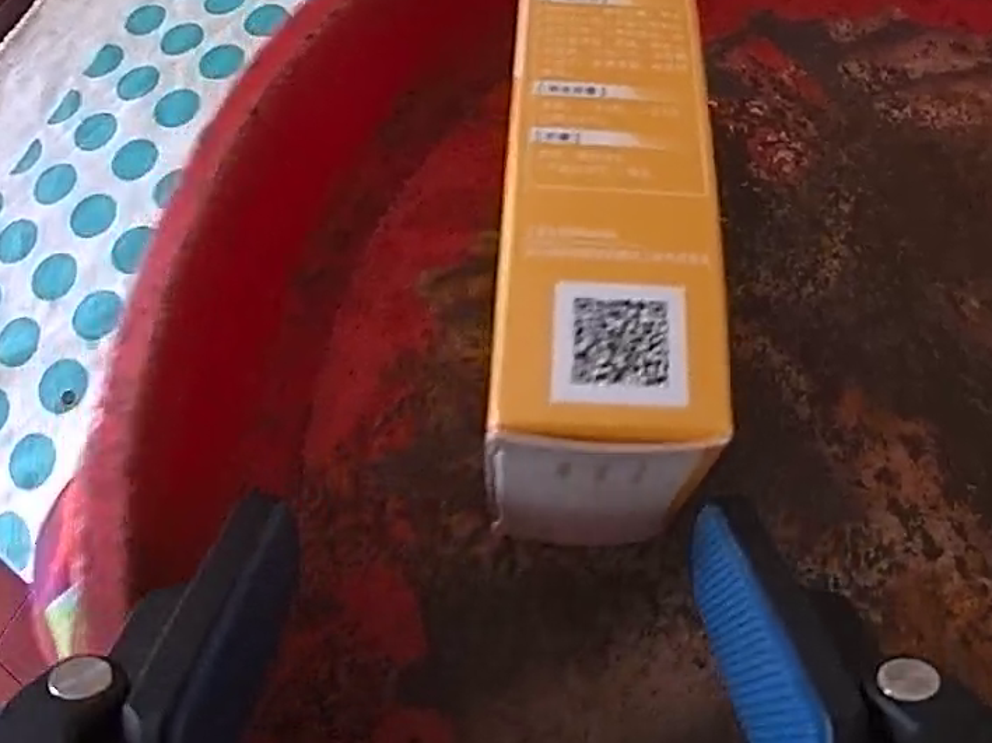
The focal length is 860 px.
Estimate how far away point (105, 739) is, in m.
0.068
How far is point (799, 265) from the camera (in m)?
0.176
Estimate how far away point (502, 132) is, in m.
0.196
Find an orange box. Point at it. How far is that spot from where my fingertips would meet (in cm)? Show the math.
Where the fingertips would meet: pixel (491, 502), depth ≈ 13.1 cm
Orange box: pixel (612, 224), depth ≈ 12.0 cm
Forward = object depth - fingertip depth = 12.0 - 13.1 = -1.1 cm
Right of the fingertips ≈ 1.7 cm
Down from the fingertips ≈ -4.2 cm
Straight-line distance = sqrt(forward^2 + right^2 + down^2) = sqrt((-1.1)^2 + 1.7^2 + (-4.2)^2) = 4.7 cm
